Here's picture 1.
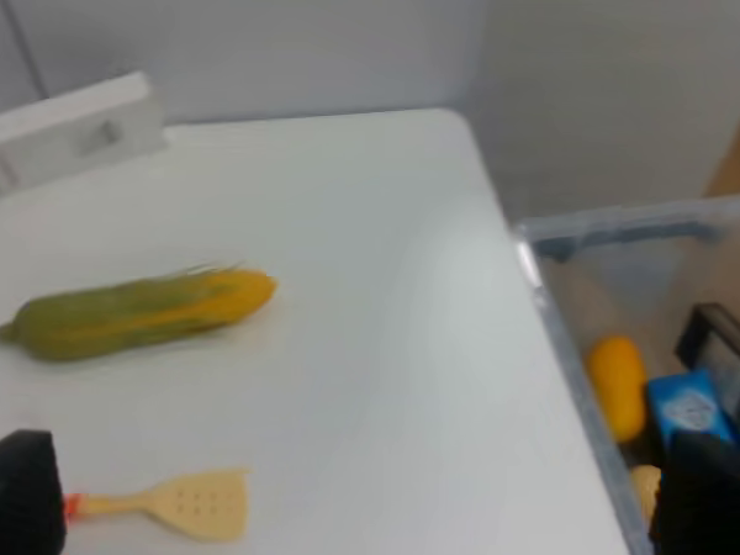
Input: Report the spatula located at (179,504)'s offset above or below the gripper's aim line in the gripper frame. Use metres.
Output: down: 0.246
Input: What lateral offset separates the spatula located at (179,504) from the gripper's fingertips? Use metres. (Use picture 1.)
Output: left: 0.105
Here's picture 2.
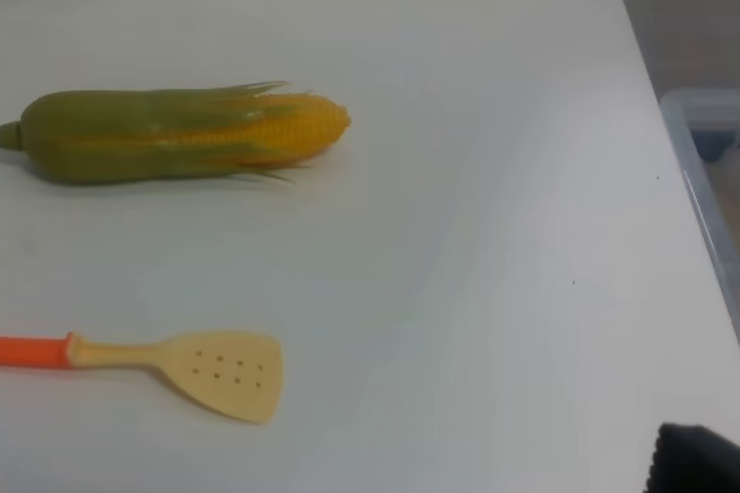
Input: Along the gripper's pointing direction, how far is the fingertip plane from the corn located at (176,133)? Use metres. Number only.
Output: 0.368
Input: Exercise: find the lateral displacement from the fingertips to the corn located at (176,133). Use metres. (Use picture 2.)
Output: left: 0.069
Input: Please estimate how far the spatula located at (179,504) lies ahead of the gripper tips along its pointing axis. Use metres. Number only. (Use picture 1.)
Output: 0.313
